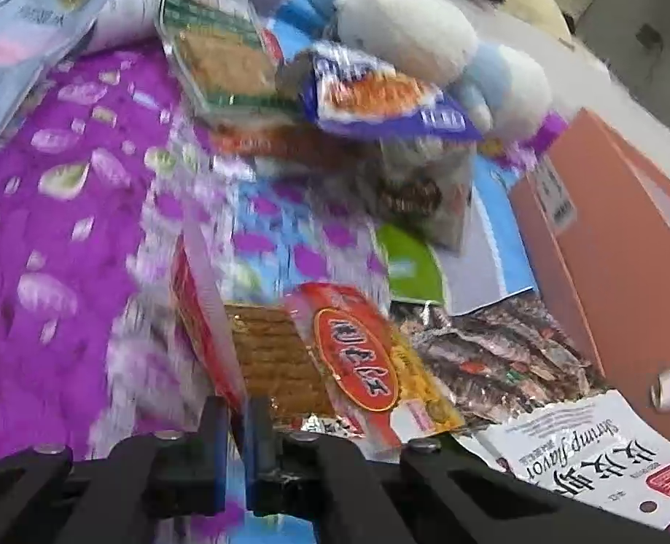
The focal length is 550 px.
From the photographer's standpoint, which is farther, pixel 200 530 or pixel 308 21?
pixel 308 21

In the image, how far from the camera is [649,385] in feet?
0.918

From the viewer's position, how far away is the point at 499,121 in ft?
1.642

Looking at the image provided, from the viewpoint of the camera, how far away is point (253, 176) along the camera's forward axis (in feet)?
1.038

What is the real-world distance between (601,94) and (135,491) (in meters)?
1.041

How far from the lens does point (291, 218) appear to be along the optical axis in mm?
306

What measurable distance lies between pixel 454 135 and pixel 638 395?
0.195 meters

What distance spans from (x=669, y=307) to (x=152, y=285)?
0.950 feet

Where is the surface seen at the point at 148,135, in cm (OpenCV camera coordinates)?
(-9.8, -7.5, 27.5)

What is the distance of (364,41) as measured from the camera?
1.545 feet

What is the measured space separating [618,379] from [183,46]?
0.353 m

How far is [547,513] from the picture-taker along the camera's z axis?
0.250 ft

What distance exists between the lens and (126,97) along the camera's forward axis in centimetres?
29.3

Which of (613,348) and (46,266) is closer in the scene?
(46,266)

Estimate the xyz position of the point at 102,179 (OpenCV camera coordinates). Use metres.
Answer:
(-0.106, -0.043, 0.232)

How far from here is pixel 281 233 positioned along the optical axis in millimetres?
288

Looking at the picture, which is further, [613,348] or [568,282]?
[568,282]
